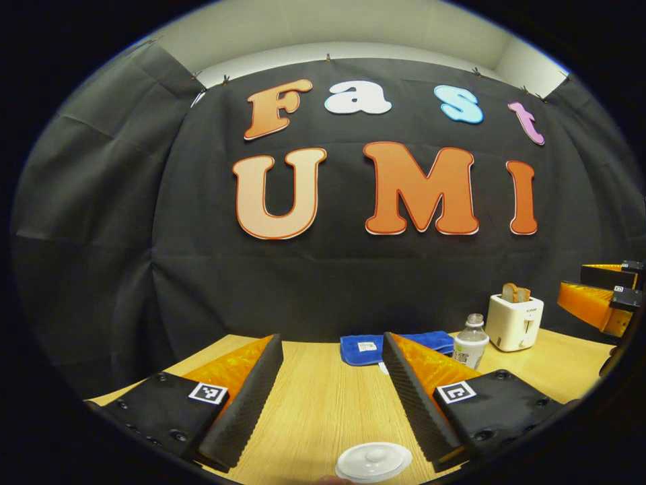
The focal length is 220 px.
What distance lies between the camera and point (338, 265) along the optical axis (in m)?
0.611

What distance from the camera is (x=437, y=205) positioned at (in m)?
0.551

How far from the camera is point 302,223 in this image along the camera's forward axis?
0.623 m

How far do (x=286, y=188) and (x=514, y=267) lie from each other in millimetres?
785

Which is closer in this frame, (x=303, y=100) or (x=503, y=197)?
(x=503, y=197)

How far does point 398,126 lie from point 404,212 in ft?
1.120

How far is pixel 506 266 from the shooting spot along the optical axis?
0.487 m

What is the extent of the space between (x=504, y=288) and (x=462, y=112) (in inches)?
29.69

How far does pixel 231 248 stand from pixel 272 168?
0.310 m

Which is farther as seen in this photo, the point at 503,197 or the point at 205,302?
the point at 205,302

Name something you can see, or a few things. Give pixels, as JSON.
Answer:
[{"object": "bottle", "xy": [471, 340]}, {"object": "white teacup lid", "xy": [373, 461]}, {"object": "white toaster", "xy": [515, 322]}]

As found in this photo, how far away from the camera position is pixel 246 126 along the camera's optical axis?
63.4cm

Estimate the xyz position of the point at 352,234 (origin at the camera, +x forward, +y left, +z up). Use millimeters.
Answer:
(603, -85, 27)

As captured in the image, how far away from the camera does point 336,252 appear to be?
0.611m

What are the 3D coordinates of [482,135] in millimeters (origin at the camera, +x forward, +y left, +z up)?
(525, -576, 451)

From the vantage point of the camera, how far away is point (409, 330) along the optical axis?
1.890ft

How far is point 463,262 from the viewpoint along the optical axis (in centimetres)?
53.1
